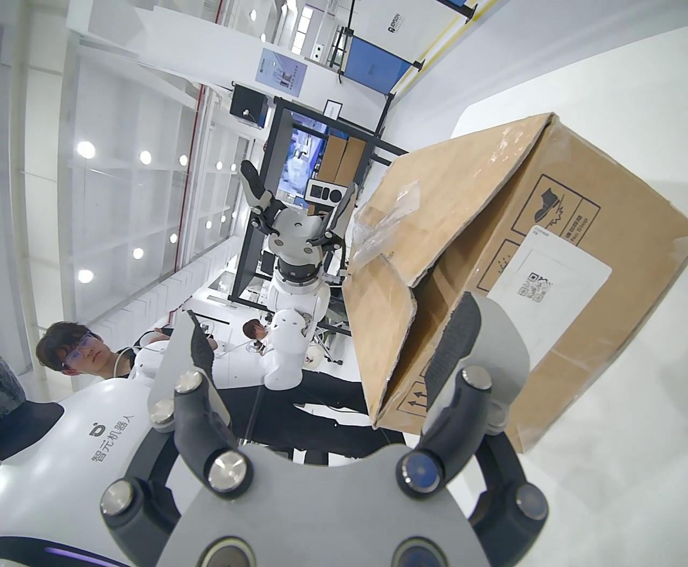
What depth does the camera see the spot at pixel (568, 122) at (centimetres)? Roughly 29.3cm.
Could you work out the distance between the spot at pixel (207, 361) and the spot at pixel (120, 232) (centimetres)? Approximately 547.0cm.
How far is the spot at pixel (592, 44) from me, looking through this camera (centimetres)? I'd say 85.9cm.
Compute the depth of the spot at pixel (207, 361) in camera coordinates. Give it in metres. Roughly 0.096m from the viewpoint.
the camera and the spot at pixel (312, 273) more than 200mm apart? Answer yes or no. yes
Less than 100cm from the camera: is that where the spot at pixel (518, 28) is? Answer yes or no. no
